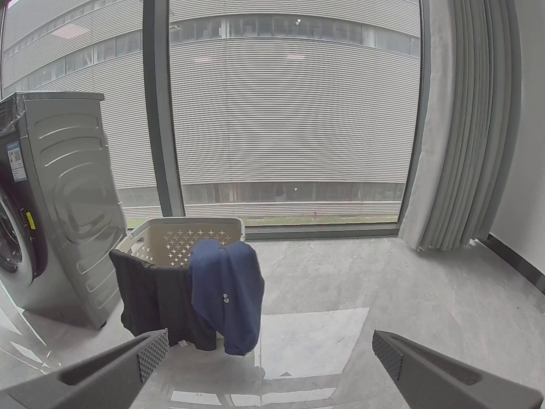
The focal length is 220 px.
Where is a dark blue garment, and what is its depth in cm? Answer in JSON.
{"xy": [228, 282], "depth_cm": 51.3}
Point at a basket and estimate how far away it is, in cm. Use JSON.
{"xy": [163, 241], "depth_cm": 79.3}
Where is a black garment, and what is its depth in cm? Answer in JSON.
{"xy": [183, 323], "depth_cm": 57.6}
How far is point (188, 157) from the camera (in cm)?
117.7
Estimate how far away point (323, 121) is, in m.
1.11
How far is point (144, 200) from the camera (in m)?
1.25
